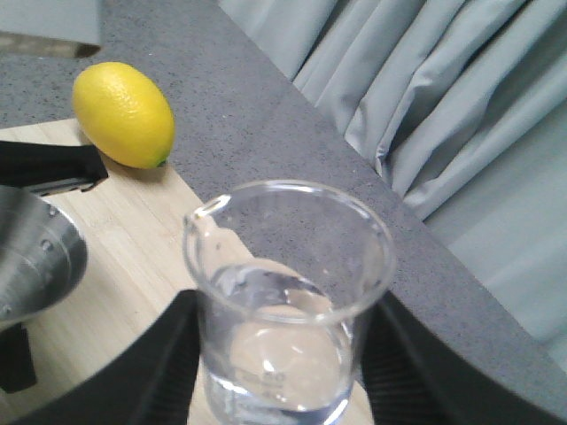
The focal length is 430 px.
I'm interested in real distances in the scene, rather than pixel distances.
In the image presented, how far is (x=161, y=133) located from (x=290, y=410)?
0.25 meters

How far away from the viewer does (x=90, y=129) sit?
31.3 cm

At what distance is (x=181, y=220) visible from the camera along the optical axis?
0.34 meters

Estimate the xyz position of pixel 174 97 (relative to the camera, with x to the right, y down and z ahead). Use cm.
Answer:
(-12.2, -11.5, 47.4)

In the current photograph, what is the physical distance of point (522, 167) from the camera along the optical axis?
544mm

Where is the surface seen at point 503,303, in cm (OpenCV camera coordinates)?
(28.2, 13.0, 57.0)

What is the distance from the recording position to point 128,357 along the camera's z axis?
81mm

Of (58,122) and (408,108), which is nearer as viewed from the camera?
(58,122)

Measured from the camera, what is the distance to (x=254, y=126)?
52.8 centimetres

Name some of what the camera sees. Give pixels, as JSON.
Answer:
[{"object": "glass beaker", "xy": [288, 293]}]

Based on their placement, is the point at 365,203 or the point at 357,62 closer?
the point at 365,203

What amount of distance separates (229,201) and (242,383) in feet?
0.16

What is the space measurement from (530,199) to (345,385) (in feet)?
1.69

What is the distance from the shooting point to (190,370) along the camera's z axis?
0.336ft

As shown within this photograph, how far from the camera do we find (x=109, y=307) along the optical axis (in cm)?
26.2

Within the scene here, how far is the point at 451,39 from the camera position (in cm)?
50.5

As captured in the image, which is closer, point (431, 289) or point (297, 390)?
point (297, 390)

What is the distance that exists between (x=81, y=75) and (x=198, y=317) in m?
0.27
